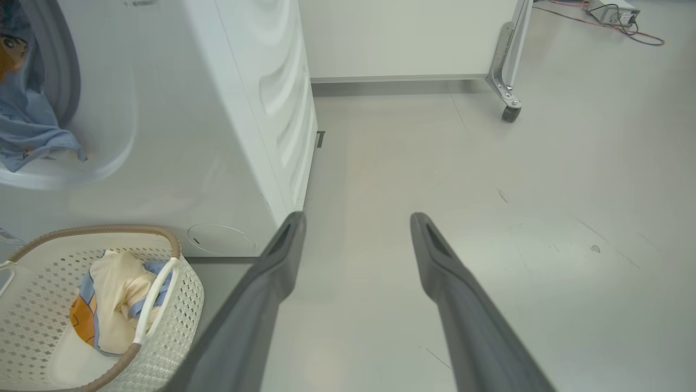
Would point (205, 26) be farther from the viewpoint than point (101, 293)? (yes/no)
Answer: no
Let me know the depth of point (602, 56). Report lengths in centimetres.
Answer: The depth at point (602, 56) is 110.4 centimetres.
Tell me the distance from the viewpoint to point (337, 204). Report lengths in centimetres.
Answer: Point (337, 204) is at a depth of 60.4 centimetres.
